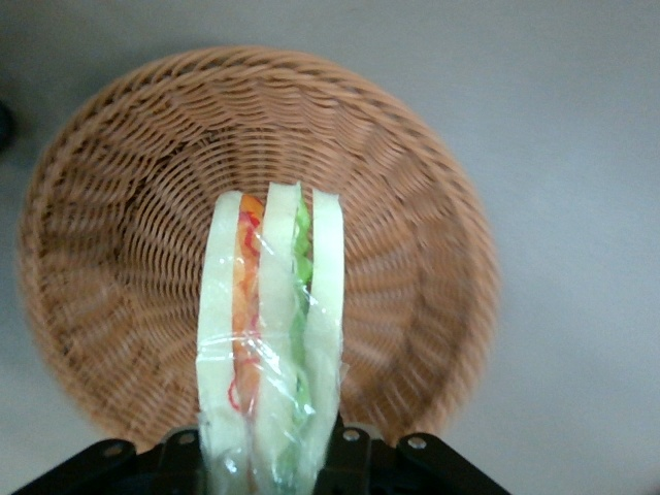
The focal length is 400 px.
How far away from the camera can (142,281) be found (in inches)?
11.16

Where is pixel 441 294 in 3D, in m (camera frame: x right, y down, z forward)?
(0.074, 0.028, 0.271)

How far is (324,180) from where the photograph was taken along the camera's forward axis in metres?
0.27

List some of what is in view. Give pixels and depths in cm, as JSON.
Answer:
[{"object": "sandwich", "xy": [270, 336], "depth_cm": 11.3}]

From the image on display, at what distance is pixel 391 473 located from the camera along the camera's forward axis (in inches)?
4.00

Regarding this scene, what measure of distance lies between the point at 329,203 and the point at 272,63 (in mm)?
125

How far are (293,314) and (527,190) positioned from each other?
0.23 metres

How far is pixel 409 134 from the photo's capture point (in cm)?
23.2

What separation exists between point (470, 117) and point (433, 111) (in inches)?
0.98

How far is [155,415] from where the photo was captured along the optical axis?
28.0 centimetres

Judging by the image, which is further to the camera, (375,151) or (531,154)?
(531,154)

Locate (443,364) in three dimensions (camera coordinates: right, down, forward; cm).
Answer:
(7.5, 7.5, 27.0)

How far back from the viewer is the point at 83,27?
0.852ft

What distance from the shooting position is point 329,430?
10.7 centimetres

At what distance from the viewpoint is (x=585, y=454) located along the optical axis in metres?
0.33

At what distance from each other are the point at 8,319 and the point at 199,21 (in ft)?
0.89

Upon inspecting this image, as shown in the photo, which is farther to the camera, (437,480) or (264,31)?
(264,31)

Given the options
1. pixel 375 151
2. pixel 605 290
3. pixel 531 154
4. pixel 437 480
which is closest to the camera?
pixel 437 480
